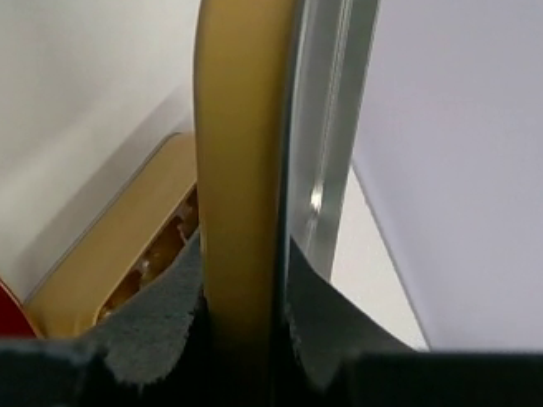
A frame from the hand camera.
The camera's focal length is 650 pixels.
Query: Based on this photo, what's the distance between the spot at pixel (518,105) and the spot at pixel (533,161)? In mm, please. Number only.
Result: 63
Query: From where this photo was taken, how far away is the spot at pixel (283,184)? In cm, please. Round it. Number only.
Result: 8
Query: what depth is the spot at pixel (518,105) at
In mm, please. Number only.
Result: 570
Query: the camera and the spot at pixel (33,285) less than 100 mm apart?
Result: nope
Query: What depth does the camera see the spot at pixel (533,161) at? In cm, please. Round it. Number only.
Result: 60
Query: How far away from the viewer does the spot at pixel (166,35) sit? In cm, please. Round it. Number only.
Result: 44
